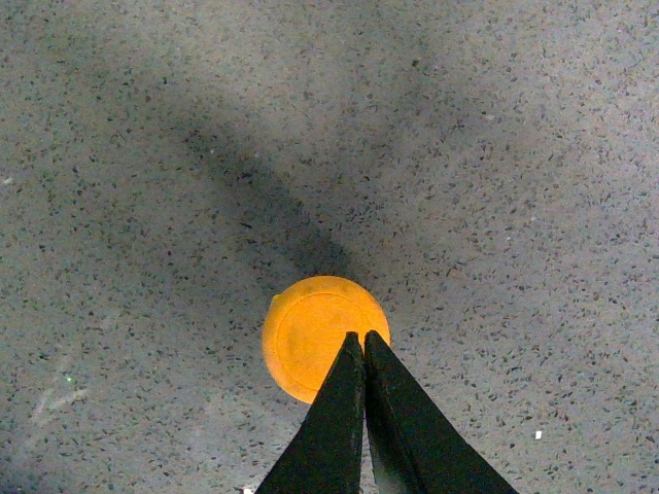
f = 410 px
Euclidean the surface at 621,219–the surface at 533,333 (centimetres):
7.1
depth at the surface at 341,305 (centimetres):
12.1
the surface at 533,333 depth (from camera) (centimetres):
19.3
